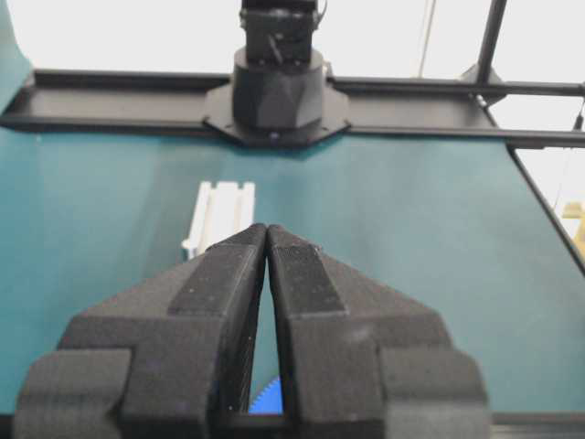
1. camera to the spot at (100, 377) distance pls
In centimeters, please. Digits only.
7.7
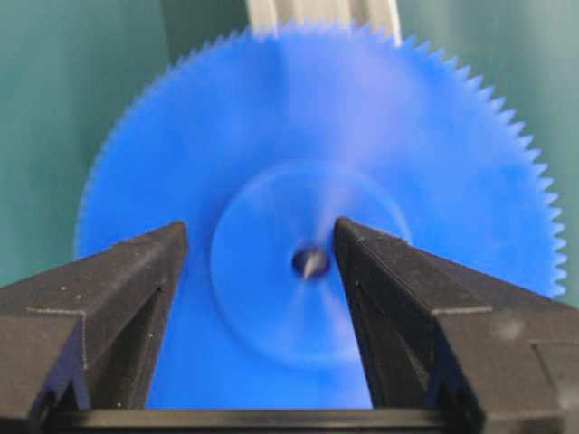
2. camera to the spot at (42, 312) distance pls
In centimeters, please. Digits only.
9.6
